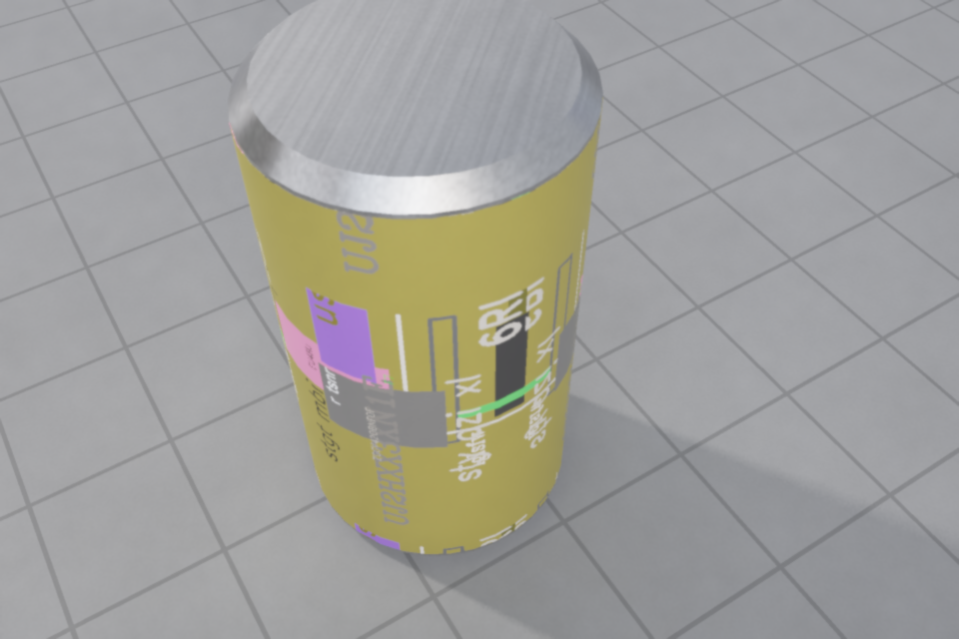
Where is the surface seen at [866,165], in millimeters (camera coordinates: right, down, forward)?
(135, -54, 336)

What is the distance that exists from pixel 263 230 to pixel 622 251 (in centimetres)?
16.1

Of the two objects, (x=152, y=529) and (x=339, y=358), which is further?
(x=152, y=529)

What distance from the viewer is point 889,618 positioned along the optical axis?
0.229 metres

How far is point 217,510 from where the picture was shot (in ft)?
0.815

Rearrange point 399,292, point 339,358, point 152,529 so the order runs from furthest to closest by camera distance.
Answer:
point 152,529
point 339,358
point 399,292

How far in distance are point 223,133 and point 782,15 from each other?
23.1 cm

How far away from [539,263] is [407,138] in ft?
0.107

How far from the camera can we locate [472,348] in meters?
0.176

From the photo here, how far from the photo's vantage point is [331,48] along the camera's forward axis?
0.562 feet

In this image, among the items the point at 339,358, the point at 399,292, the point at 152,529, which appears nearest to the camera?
the point at 399,292

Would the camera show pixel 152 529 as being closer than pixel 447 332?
No

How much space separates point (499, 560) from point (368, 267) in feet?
0.354

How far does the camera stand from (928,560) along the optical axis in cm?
23.9

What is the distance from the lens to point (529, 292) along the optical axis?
173 mm

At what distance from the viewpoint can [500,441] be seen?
0.204 m

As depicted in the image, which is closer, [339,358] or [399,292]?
[399,292]

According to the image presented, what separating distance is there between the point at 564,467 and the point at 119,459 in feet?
0.392

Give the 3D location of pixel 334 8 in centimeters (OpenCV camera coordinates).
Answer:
(-2.7, -5.8, 18.0)

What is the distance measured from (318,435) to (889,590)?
0.143m

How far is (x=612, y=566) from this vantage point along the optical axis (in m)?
0.238

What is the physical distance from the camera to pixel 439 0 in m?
0.181

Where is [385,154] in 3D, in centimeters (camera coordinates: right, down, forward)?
(-1.5, -2.6, 15.2)
